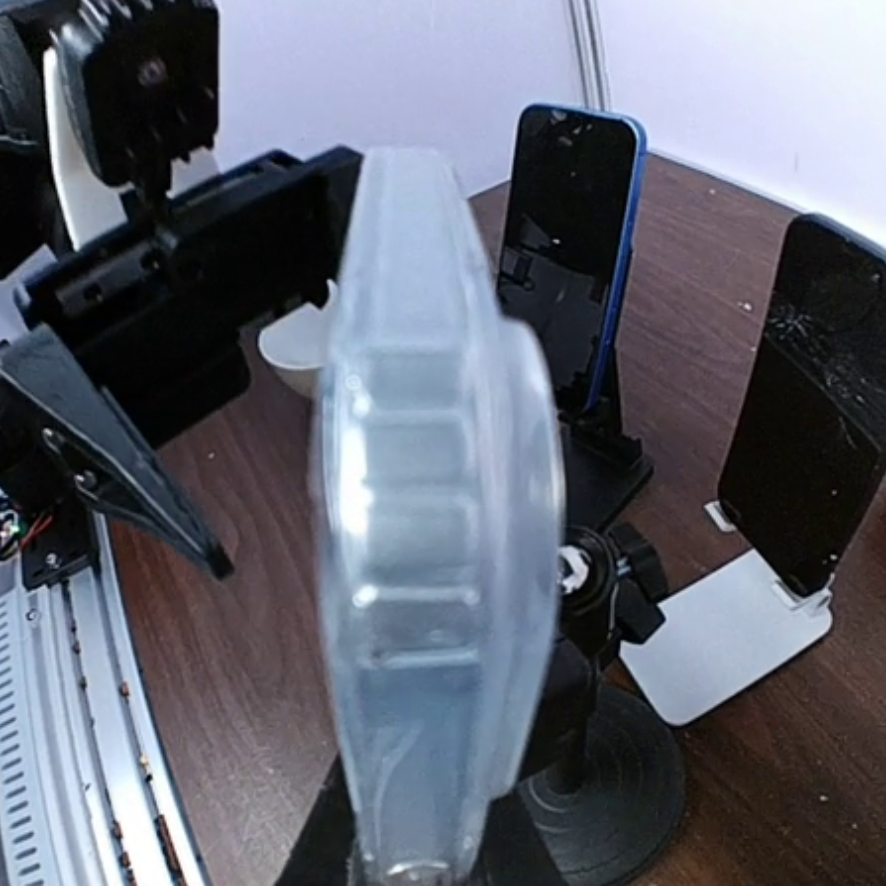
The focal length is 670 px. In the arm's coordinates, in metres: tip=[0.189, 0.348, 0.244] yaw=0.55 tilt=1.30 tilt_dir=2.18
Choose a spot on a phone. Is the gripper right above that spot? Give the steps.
Phone: pixel (855, 326)
Where the gripper would land: below the image
Error right in the image ≈ 0.144 m
Error up in the image ≈ 0.128 m
Image right, in the arm's axes = (cos(yaw), sin(yaw)) = (cos(0.55), sin(0.55)) = (0.853, 0.523)
Image up, in the arm's axes = (-sin(yaw), cos(yaw)) = (-0.523, 0.853)
Move = error right × image right + error up × image up = 0.144 × (0.853, 0.523) + 0.128 × (-0.523, 0.853) = (0.056, 0.184) m
New position = tip + move = (0.189, 0.348) + (0.056, 0.184) = (0.245, 0.532) m
Length of the move = √(0.056² + 0.184²) = 0.192 m
Lined up (within 0.02 m)? 0.192 ≥ 0.02, so no
